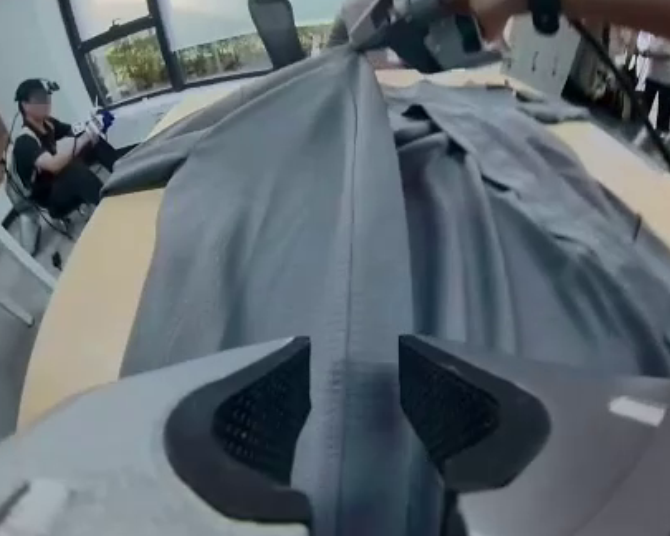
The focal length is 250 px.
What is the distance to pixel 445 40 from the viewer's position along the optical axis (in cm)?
14.7

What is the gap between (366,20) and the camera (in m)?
0.179

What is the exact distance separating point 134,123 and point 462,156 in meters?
2.542

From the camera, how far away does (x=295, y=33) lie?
44.59 inches

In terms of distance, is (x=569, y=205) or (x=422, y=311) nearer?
(x=422, y=311)

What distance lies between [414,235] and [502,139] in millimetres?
236

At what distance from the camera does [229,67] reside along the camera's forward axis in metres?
1.629

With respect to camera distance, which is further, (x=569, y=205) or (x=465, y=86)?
(x=465, y=86)

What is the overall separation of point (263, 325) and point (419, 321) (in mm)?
102

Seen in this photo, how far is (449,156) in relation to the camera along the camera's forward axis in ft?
0.843

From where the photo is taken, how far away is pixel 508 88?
37.9 centimetres

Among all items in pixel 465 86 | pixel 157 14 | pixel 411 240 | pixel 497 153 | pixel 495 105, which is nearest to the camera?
pixel 411 240

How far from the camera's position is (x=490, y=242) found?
17.9 centimetres

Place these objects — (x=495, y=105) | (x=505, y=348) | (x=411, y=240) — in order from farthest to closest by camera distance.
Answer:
1. (x=495, y=105)
2. (x=411, y=240)
3. (x=505, y=348)

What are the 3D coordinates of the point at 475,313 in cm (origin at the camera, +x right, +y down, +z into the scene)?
(9.0, 3.2, 15.1)

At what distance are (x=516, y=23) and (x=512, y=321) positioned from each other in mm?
2119

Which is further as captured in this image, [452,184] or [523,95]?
[523,95]

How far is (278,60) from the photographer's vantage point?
1070mm

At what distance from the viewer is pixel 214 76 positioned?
165.5cm

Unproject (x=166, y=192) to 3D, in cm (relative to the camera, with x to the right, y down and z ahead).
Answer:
(-19.8, -8.0, 25.3)

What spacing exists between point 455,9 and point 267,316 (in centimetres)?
28.8

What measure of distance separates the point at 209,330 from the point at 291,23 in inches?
70.62

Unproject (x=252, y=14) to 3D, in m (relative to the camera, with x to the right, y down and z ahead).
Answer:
(-0.454, -1.254, 0.832)
